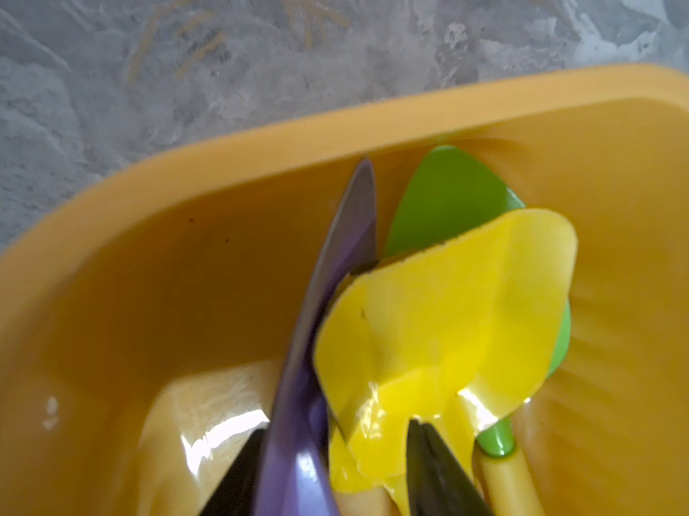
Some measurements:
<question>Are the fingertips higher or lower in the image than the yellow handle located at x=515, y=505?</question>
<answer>Higher.</answer>
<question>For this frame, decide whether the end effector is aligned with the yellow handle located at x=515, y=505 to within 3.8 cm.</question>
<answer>No.</answer>
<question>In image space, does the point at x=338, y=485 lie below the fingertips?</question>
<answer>Yes.</answer>
